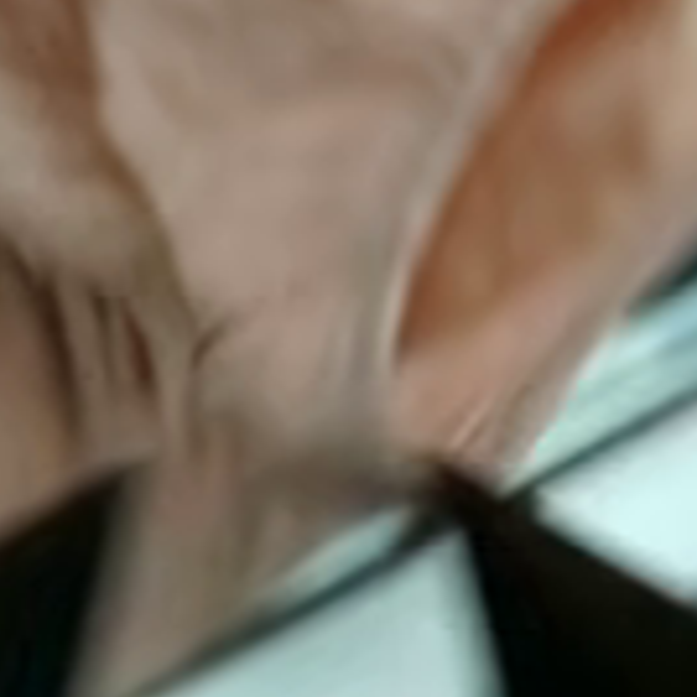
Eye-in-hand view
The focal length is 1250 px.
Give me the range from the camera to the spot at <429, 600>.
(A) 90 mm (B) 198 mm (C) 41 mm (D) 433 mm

(D)

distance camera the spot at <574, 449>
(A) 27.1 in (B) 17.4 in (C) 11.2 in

(B)

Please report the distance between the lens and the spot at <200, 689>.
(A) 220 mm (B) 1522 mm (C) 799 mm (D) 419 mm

(D)

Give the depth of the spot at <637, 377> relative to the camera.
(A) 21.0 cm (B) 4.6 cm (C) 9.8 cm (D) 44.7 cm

(D)

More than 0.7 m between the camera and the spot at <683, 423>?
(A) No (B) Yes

(A)

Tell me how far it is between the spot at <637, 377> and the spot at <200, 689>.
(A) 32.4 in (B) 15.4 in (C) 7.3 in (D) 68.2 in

(C)

